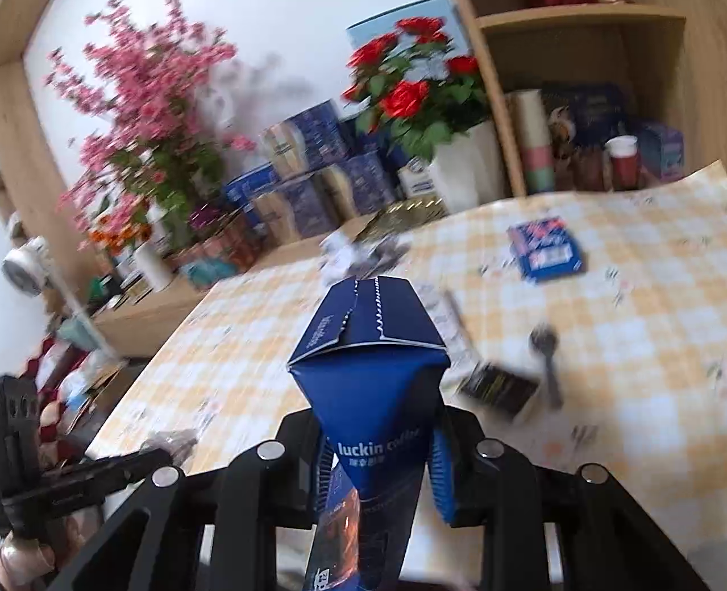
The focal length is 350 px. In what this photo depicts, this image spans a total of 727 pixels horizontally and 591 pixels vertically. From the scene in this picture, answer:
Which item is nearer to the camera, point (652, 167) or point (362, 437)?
point (362, 437)

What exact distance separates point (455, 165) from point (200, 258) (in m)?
0.71

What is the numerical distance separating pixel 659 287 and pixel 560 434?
233 mm

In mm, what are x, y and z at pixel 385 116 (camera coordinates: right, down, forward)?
(37, -317, 565)

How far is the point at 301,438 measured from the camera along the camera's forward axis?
0.09 m

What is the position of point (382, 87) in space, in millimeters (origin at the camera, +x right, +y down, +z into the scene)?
(29, -342, 505)

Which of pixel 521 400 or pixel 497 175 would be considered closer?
pixel 521 400

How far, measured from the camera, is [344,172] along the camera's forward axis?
0.87 m

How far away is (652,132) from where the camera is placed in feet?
1.60

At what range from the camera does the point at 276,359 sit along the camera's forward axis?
1.604ft

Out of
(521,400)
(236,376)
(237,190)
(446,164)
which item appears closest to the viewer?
(521,400)

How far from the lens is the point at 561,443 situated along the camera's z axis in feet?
0.77

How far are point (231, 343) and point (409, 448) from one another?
0.55 metres

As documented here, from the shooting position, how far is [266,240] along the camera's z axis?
3.522 feet

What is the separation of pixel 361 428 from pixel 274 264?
2.873 ft

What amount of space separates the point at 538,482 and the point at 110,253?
2.10 metres

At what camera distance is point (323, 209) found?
907mm

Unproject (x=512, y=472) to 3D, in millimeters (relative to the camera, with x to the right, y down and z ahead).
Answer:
(33, 39, 65)

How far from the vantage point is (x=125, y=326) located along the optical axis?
51.61 inches

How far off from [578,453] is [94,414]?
4.296 ft

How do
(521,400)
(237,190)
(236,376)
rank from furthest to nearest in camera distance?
1. (237,190)
2. (236,376)
3. (521,400)

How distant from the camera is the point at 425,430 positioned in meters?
0.09

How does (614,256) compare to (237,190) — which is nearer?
(614,256)
